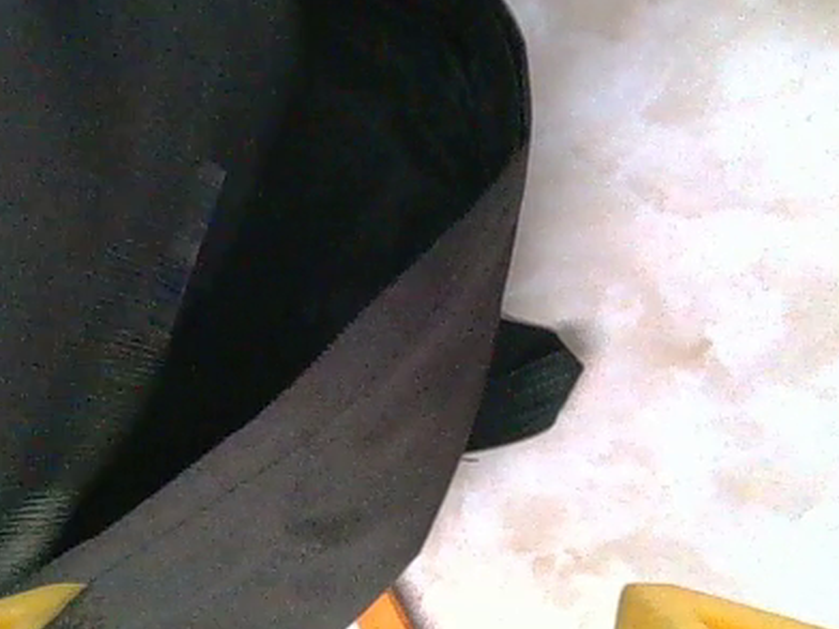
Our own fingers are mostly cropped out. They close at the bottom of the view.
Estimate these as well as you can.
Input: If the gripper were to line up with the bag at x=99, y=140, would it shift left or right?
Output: Left, no doubt.
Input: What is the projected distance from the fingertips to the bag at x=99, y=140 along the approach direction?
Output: Close to 175 millimeters.
